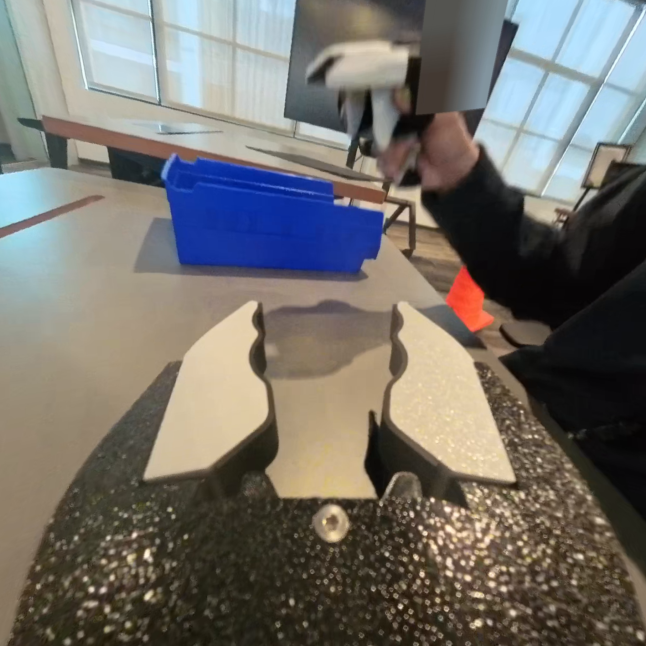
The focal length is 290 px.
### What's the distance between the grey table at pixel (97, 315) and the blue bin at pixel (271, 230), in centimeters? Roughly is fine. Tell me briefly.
It comes to 21 cm.

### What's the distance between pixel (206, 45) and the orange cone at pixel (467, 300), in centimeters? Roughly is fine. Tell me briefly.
It comes to 367 cm.

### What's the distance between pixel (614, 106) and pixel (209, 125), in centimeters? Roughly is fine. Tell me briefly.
It comes to 505 cm.

